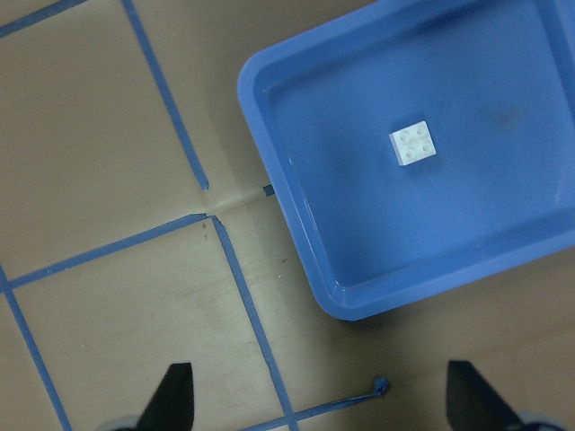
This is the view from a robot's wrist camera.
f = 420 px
- would the white block be more than 0.8 inches across
- yes
- how far apart the blue tray seen at (388, 233) and the white block seen at (411, 143)
Tell me briefly.
- Around 3.6 inches.
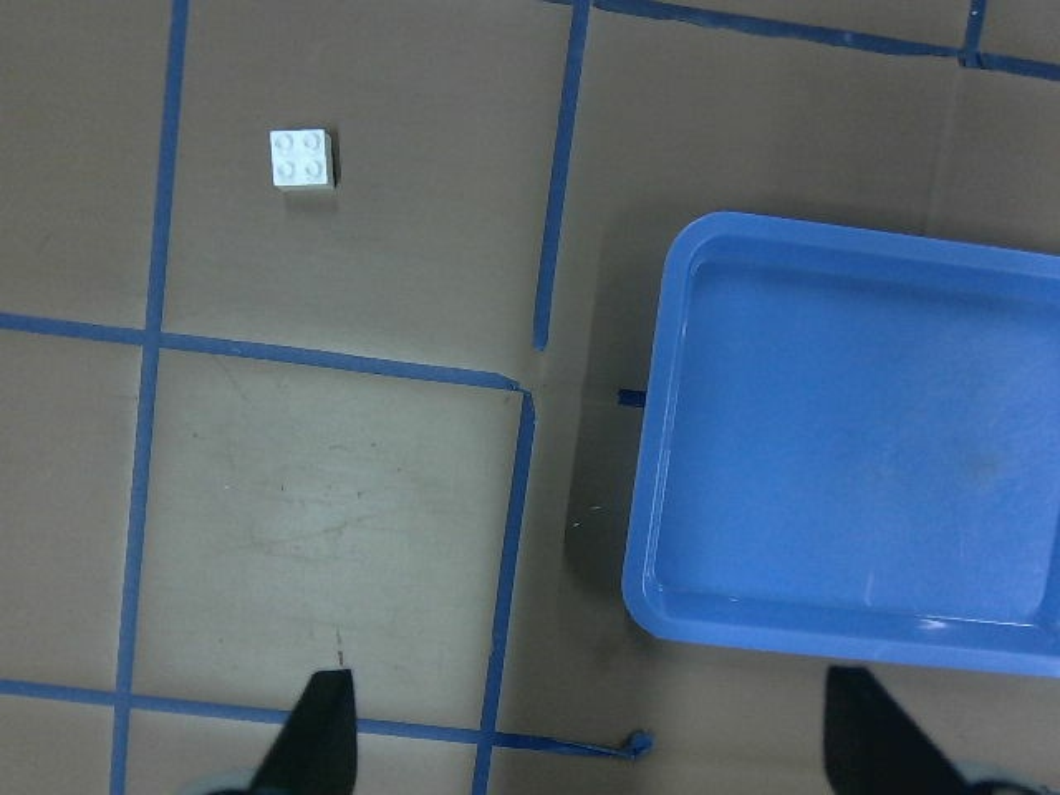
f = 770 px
- how far apart the blue tray seen at (848, 492) and the white block seen at (300, 153)
Tell me briefly.
- Around 16.1 inches.
